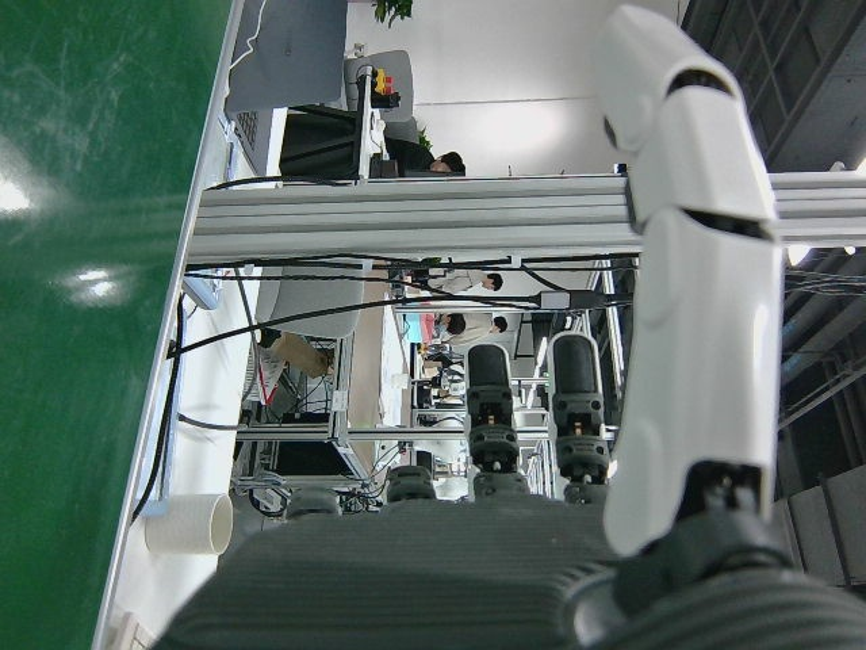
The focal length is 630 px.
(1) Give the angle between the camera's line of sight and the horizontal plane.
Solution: Approximately 0 degrees
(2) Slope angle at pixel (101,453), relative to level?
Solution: Approximately 0 degrees
